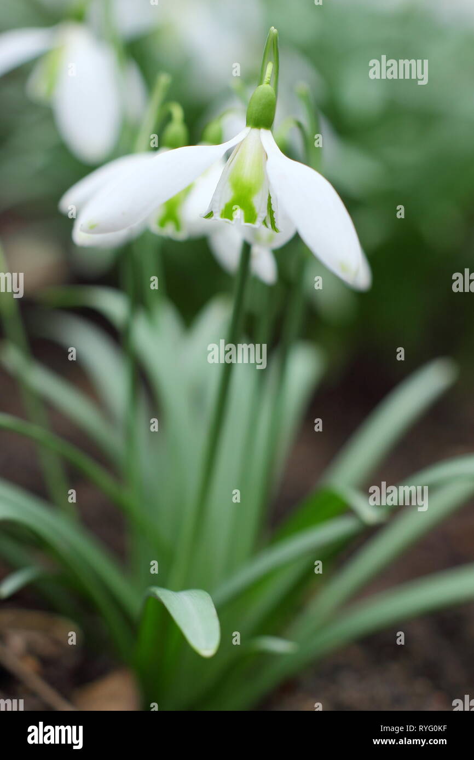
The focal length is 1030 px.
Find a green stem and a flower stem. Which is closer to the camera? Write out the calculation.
Green stem: at (132, 396), depth ~ 14.8 cm
Flower stem: at (212, 428), depth ~ 12.8 cm
Compare the depths: 12.8 < 14.8
Closer to the camera: flower stem
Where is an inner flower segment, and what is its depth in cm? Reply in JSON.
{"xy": [243, 185], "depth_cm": 10.8}
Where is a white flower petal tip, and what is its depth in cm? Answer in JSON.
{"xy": [149, 186], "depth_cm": 10.7}
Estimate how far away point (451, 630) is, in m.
0.185
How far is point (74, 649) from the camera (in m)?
0.169
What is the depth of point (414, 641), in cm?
18.0
